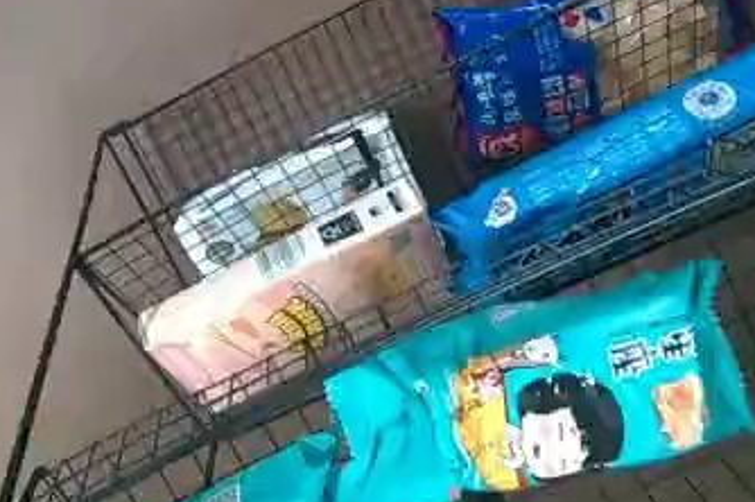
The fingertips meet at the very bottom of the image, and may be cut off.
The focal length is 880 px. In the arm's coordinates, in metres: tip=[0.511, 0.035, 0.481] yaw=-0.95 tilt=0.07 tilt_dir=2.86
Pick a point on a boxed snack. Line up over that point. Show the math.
Boxed snack: pixel (288, 256)
Spot straight below the gripper: (277, 173)
Offset right in the image ≈ 0.010 m
Offset up in the image ≈ -0.021 m
Image right, in the arm's axes = (cos(yaw), sin(yaw)) = (cos(-0.95), sin(-0.95)) = (0.582, -0.813)
Image up, in the arm's axes = (-sin(yaw), cos(yaw)) = (0.813, 0.582)
Move = offset right * image right + offset up * image up = 0.010 * (0.582, -0.813) + (-0.021) * (0.813, 0.582) = (-0.011, -0.020) m
Target = tip + move = (0.511, 0.035) + (-0.011, -0.020) = (0.500, 0.015) m
Length of the move = sqrt((-0.011)^2 + (-0.020)^2) = 0.023 m
Lined up before moving (within 0.02 m)? 0.023 >= 0.02, so no
